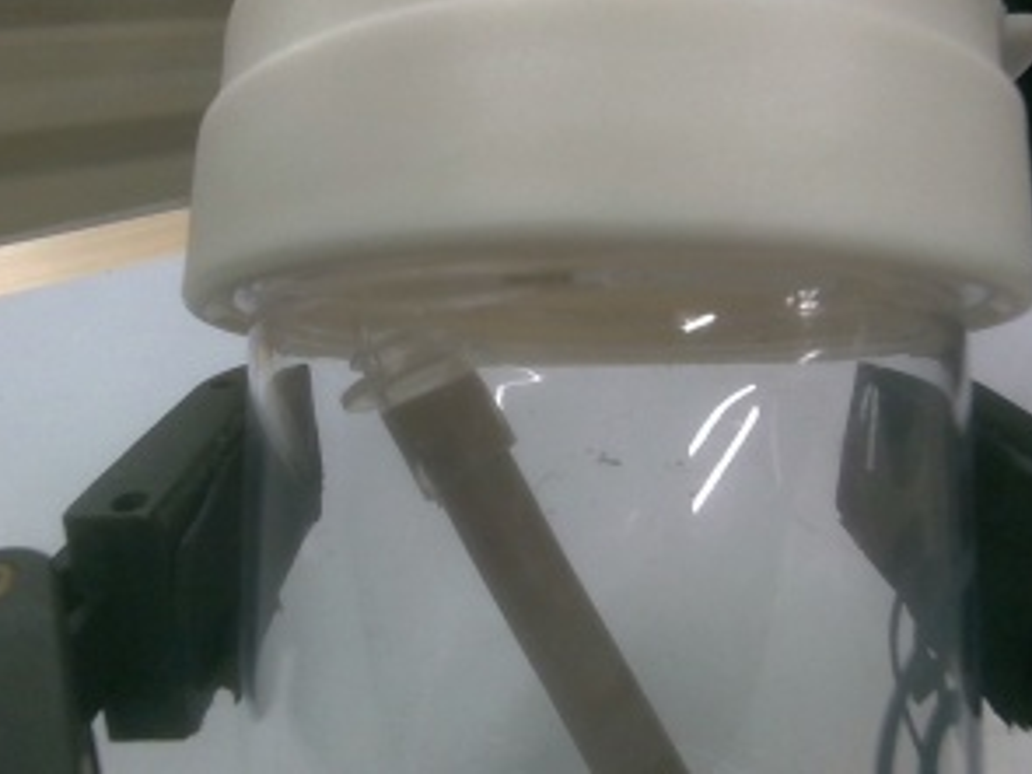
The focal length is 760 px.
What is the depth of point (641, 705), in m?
0.06
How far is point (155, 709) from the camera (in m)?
0.07
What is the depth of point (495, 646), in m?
0.06
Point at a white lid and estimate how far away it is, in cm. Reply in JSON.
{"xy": [526, 92], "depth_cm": 5.8}
